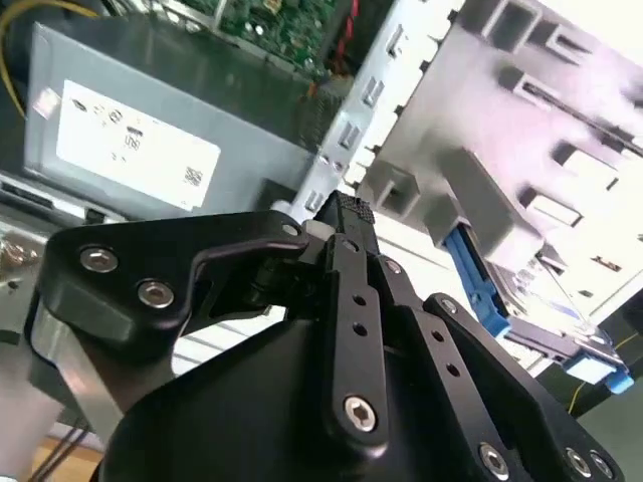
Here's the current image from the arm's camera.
[INFO] the grey fixture near [522, 121]/the disk near [548, 306] farther from lens: grey fixture
[INFO] the spot at pixel [235, 332] vs the power supply near [132, 141] farther: spot at pixel [235, 332]
[INFO] farthest of the spot at pixel [137, 236] and the spot at pixel [369, 67]: spot at pixel [369, 67]
[INFO] the spot at pixel [81, 250] depth value (cm): 7.4
[INFO] the spot at pixel [539, 19] depth estimate (cm): 26.2
[INFO] the spot at pixel [425, 387] camera distance (cm): 8.5
